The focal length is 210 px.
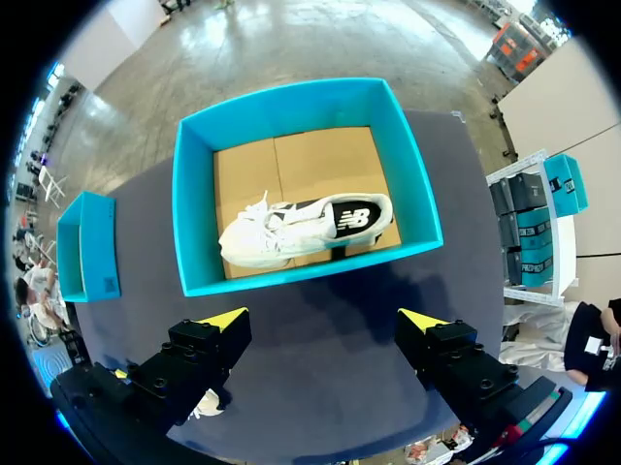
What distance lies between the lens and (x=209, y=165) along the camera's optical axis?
36.1 cm

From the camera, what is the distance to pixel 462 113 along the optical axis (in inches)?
51.68

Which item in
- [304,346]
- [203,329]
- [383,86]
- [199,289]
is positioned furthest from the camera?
[304,346]

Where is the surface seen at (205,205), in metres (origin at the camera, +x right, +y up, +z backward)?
(-0.222, 0.061, -0.332)

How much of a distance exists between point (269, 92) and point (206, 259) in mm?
300

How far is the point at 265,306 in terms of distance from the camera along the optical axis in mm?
372

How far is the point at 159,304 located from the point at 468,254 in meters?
0.75

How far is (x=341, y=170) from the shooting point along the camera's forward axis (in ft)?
1.28

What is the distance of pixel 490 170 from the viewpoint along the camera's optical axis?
4.176 ft

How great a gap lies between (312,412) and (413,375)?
0.834 feet

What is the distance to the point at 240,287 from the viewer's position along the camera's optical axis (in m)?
0.23

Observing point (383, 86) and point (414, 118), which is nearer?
point (383, 86)

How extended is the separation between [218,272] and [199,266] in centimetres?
6.6

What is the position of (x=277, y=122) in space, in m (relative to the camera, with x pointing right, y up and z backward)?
(-0.090, 0.226, -0.345)

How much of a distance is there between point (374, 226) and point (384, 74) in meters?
1.82

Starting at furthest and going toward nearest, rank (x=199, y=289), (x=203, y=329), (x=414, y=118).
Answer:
1. (x=414, y=118)
2. (x=199, y=289)
3. (x=203, y=329)

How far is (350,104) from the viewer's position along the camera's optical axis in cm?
32.4

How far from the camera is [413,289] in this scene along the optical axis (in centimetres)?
38.3

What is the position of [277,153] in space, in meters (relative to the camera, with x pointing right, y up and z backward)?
(-0.095, 0.175, -0.388)

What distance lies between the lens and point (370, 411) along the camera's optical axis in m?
0.36

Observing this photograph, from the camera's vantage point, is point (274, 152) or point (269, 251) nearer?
point (269, 251)

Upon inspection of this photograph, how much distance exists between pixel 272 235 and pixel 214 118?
242mm
